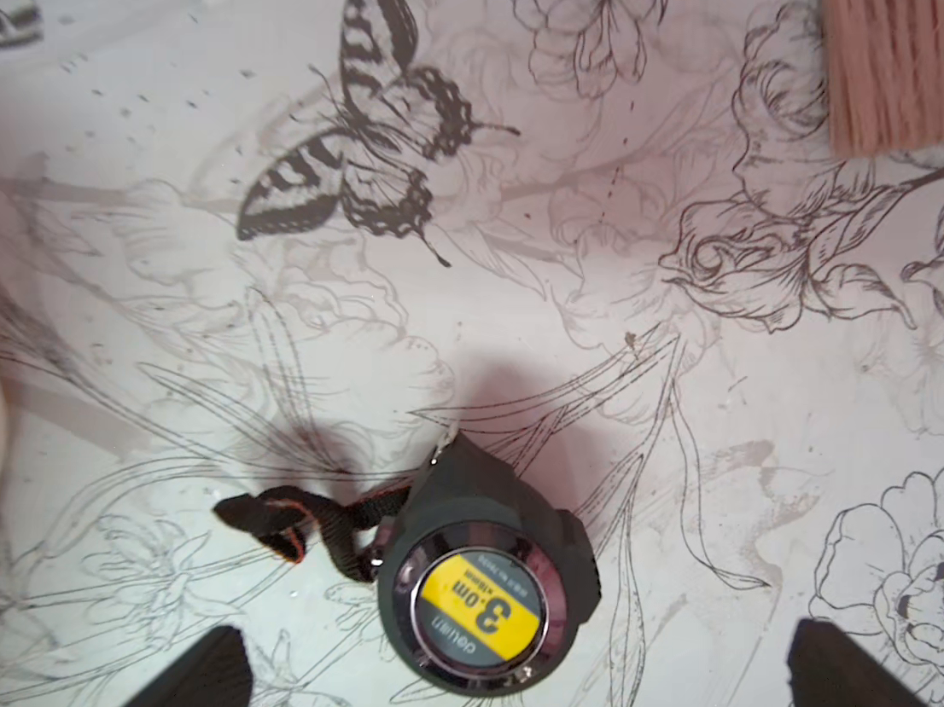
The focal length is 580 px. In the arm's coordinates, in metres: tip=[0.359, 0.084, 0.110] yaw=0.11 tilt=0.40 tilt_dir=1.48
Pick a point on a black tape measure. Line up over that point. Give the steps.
Black tape measure: at (483, 593)
Spot straight below the gripper: (505, 509)
Offset right in the picture ≈ -0.007 m
Offset up in the picture ≈ -0.022 m
Picture right, in the arm's axes = (cos(yaw), sin(yaw)) = (cos(0.11), sin(0.11)) = (0.994, 0.110)
Picture up, in the arm's axes = (-sin(yaw), cos(yaw)) = (-0.110, 0.994)
Move = offset right × picture right + offset up × picture up = -0.007 × (0.994, 0.110) + (-0.022) × (-0.110, 0.994) = (-0.005, -0.023) m
New position = tip + move = (0.359, 0.084) + (-0.005, -0.023) = (0.354, 0.061) m
Distance to move = √((-0.005)² + (-0.023)²) = 0.024 m
Lined up already (within 0.02 m)? 0.024 ≥ 0.02, so no
